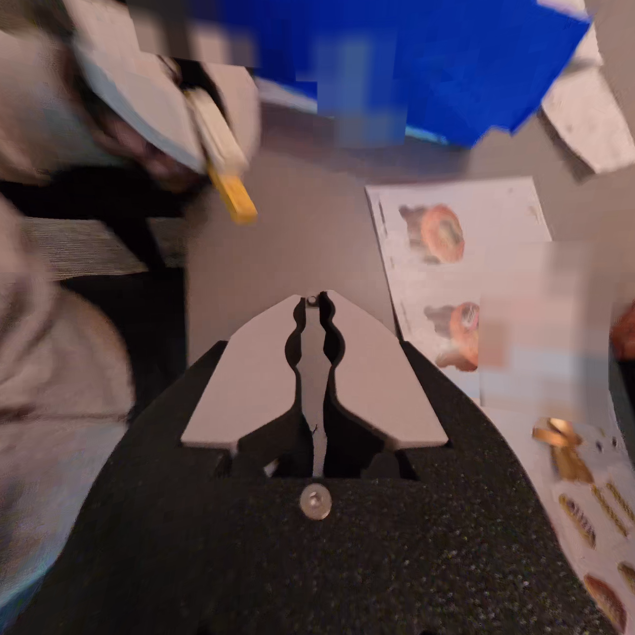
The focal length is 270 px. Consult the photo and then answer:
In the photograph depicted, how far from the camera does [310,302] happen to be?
215 mm

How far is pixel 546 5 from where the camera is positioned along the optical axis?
0.156 meters

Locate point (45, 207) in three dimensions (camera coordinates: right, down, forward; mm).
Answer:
(-246, -99, 240)

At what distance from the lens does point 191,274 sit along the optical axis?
20.9 centimetres

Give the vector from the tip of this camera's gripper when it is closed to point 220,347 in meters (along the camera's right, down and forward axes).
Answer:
(-0.032, 0.020, -0.051)

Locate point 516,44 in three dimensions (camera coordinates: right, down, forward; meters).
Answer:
(0.132, -0.181, 0.177)

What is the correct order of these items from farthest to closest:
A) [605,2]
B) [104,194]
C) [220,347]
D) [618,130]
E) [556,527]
[605,2] → [618,130] → [104,194] → [556,527] → [220,347]

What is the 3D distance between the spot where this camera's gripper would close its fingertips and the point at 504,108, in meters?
0.235

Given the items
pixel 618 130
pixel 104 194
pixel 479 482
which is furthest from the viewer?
pixel 618 130

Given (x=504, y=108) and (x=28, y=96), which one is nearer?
(x=28, y=96)

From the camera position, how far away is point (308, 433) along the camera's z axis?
0.648 feet

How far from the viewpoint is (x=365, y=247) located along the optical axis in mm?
233

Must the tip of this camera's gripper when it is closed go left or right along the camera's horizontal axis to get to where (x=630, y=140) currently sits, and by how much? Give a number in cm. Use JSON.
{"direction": "right", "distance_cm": 34.6}

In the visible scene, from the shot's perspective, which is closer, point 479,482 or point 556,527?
point 479,482

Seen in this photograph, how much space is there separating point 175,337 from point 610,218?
19.04 inches

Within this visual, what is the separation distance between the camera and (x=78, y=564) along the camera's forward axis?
0.045m

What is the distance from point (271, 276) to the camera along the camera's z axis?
21.8 centimetres

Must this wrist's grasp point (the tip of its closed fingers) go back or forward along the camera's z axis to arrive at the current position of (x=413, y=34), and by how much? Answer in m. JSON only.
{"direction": "forward", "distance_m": 0.041}

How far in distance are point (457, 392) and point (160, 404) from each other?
83 millimetres

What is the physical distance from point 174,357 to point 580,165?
488 mm

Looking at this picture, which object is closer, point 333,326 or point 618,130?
point 333,326

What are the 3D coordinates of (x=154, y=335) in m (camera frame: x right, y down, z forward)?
(-0.182, 0.020, 0.299)

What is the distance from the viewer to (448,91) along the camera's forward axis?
0.215 meters

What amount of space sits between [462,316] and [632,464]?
187mm

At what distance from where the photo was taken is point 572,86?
0.292 m

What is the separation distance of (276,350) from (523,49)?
0.259 m

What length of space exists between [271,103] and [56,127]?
0.166 m
